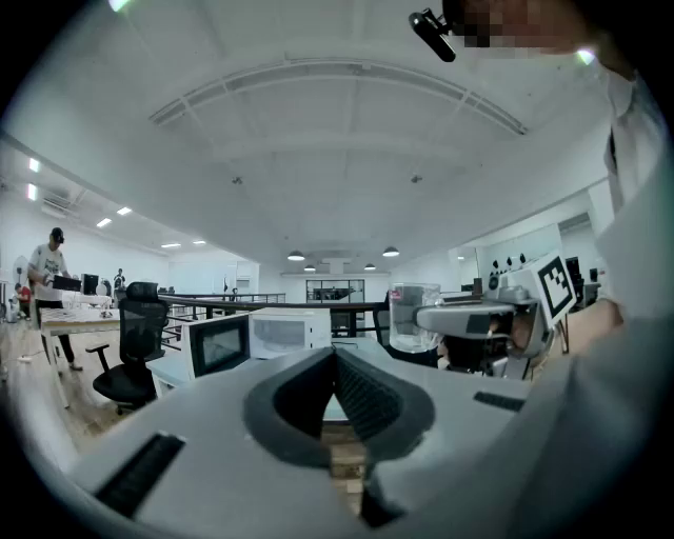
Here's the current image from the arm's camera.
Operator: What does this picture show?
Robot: A fisheye view from a gripper in a large white workspace, with a white microwave-like appliance, a black office chair, a clear container near another gripper-like device with a square marker, and people nearby.
Operator: Compare the depth of the point at column 285, row 178 and the microwave at column 279, row 332; which is closer to the camera?
Robot: The microwave at column 279, row 332
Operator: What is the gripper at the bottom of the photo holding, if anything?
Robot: Nothing that can be seen.
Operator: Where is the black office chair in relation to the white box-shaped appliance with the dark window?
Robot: The chair is to the left of the appliance.
